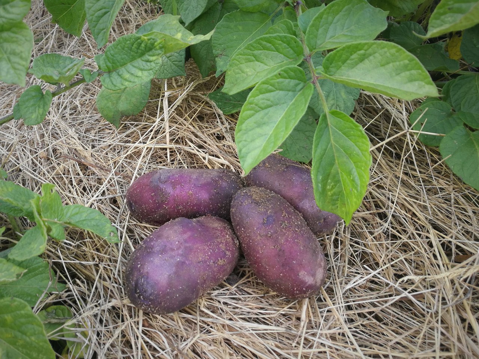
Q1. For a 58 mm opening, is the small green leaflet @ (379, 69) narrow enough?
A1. yes

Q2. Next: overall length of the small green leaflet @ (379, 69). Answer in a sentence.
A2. Lengthwise, the small green leaflet @ (379, 69) comes in at around 69 mm.

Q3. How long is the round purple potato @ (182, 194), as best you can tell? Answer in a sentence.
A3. Based on the photo, the length of the round purple potato @ (182, 194) is estimated at 97 mm.

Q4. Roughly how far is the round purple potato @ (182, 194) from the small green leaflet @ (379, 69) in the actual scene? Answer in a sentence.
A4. A string stretched from the round purple potato @ (182, 194) to the small green leaflet @ (379, 69) would measure 188 mm.

